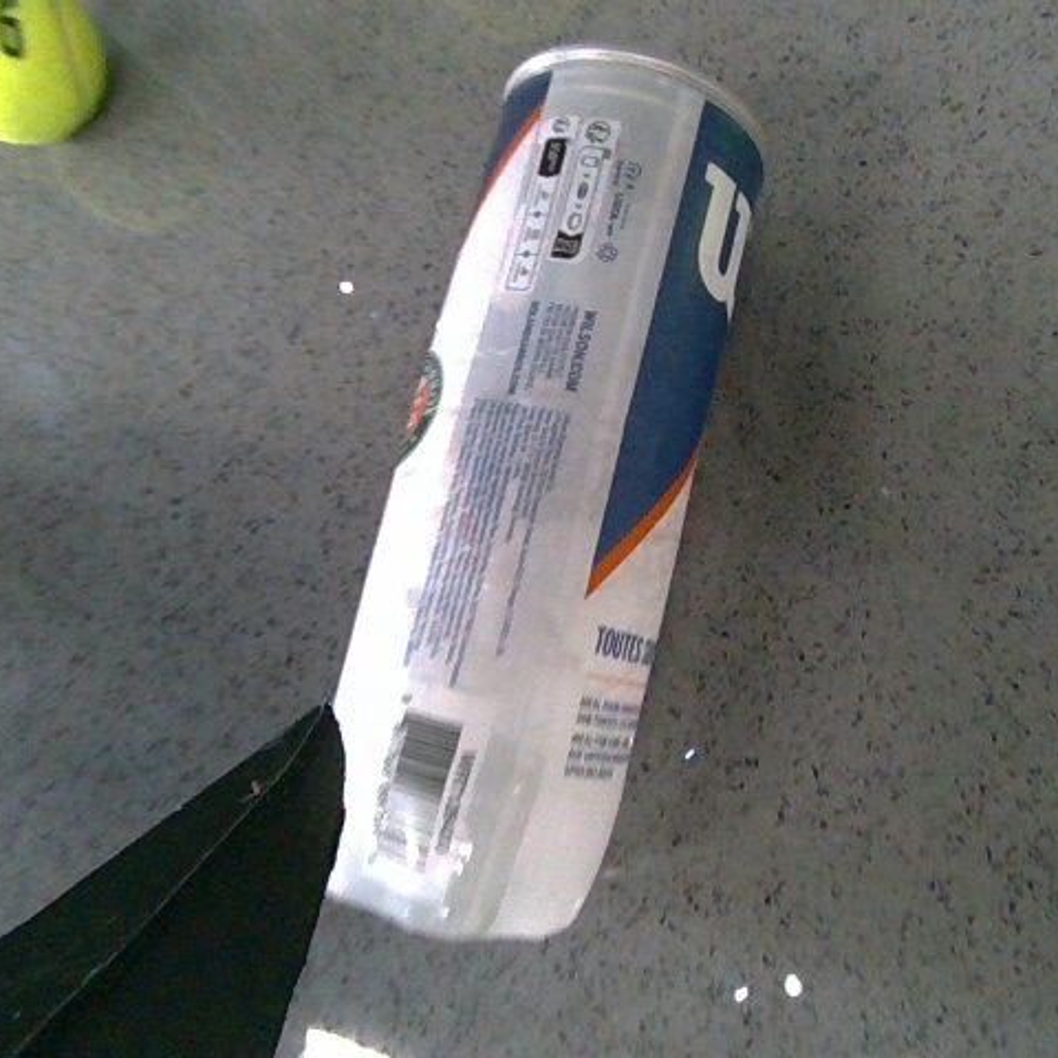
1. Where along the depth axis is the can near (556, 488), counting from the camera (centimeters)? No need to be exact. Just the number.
19
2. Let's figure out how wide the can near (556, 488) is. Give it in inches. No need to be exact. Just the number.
3
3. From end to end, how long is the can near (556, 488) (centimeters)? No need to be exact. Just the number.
20
